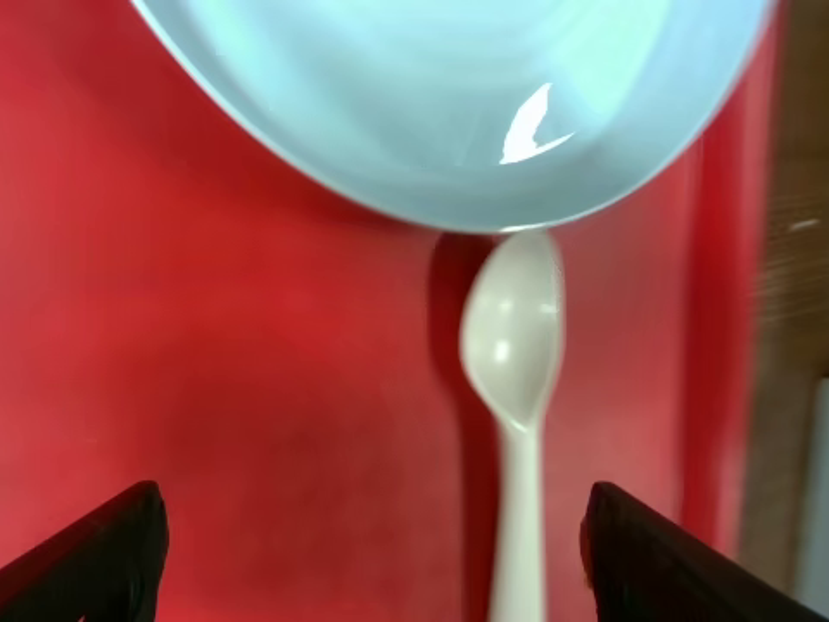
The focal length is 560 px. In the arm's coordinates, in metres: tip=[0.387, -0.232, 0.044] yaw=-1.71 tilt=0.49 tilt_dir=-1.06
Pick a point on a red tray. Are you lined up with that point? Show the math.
Red tray: at (125, 311)
Going straight down, the gripper lands at: (296, 413)
Offset right in the image: about -0.038 m
Offset up in the image: about 0.028 m
Image right, in the arm's axes = (cos(yaw), sin(yaw)) = (cos(-1.71), sin(-1.71)) = (-0.139, -0.990)
Image up, in the arm's axes = (-sin(yaw), cos(yaw)) = (0.990, -0.139)
Move = offset right * image right + offset up * image up = -0.038 * (-0.139, -0.990) + 0.028 * (0.990, -0.139) = (0.033, 0.034) m
Target = tip + move = (0.387, -0.232) + (0.033, 0.034) = (0.420, -0.198) m
Distance to move = sqrt(0.033^2 + 0.034^2) = 0.047 m
Lined up (within 0.02 m)? 0.047 >= 0.02, so no
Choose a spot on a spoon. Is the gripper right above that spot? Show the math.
Spoon: at (512, 325)
Going straight down, the gripper lands at: (296, 413)
Offset right in the image: about 0.058 m
Offset up in the image: about 0.020 m
Image right, in the arm's axes = (cos(yaw), sin(yaw)) = (cos(-1.71), sin(-1.71)) = (-0.139, -0.990)
Image up, in the arm's axes = (-sin(yaw), cos(yaw)) = (0.990, -0.139)
Move = offset right * image right + offset up * image up = 0.058 * (-0.139, -0.990) + 0.020 * (0.990, -0.139) = (0.012, -0.060) m
Target = tip + move = (0.387, -0.232) + (0.012, -0.060) = (0.399, -0.292) m
Distance to move = sqrt(0.012^2 + (-0.060)^2) = 0.061 m
Lined up (within 0.02 m)? 0.061 >= 0.02, so no
